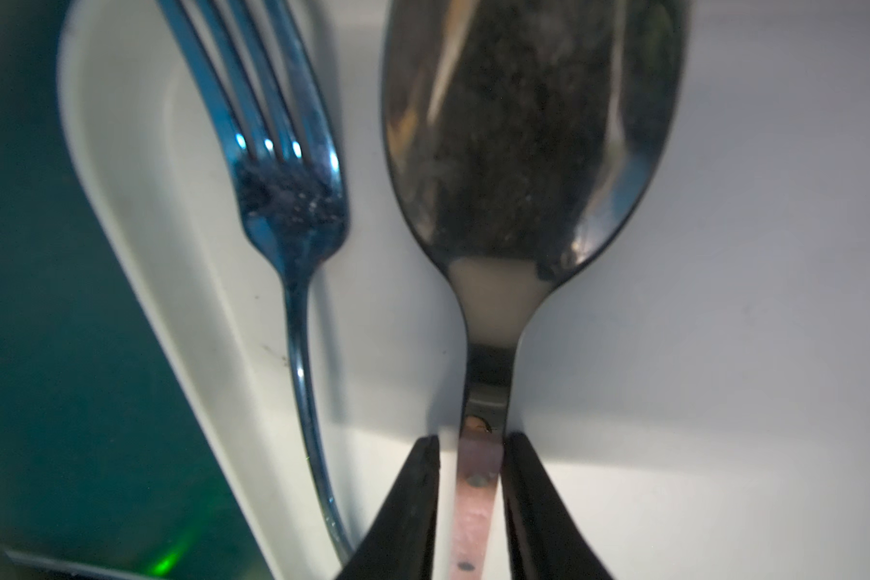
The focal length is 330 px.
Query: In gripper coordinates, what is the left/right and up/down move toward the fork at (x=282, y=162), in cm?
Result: Left: 4.1cm / up: 7.9cm
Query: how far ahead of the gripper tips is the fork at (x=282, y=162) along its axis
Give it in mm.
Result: Around 6mm
